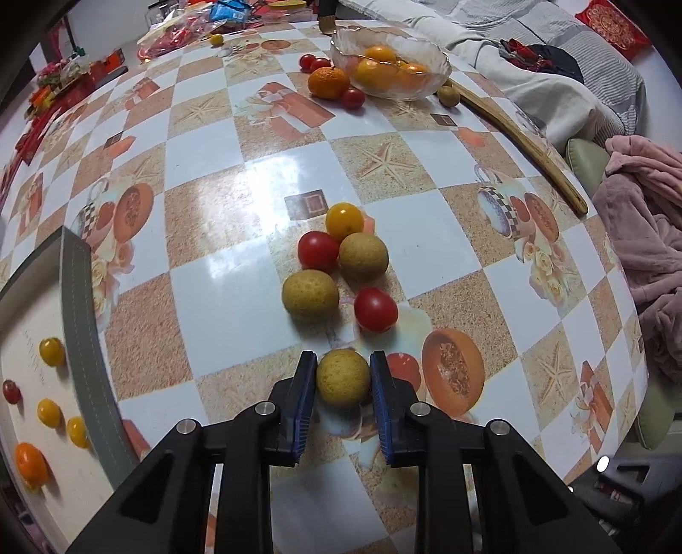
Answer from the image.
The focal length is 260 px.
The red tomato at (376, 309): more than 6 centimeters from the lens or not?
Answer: Yes
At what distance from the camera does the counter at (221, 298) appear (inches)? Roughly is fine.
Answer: The camera is 5 inches from the counter at (221, 298).
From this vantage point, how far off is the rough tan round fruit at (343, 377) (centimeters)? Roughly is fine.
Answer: 11 centimeters, roughly.
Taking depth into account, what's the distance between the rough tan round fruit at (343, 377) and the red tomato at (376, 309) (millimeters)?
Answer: It comes to 36 millimeters.
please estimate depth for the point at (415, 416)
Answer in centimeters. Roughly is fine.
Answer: Estimated at 7 centimeters.
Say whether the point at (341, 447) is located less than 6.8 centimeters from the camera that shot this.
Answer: No
